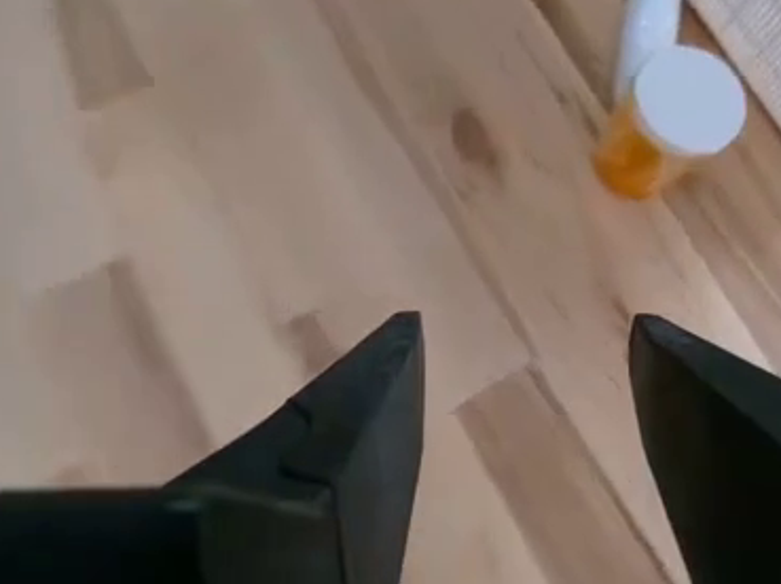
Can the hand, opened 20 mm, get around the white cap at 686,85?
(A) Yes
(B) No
B
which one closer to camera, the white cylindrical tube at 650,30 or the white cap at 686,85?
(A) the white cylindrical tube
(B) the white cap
B
